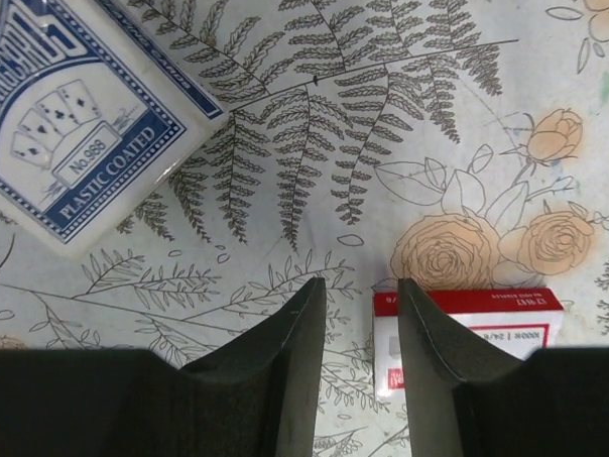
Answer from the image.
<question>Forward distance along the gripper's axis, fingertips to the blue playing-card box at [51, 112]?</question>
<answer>1.5 centimeters</answer>
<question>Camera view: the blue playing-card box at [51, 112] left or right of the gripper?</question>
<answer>left</answer>
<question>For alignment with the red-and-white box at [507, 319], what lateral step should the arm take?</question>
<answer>5.1 centimeters to the right</answer>
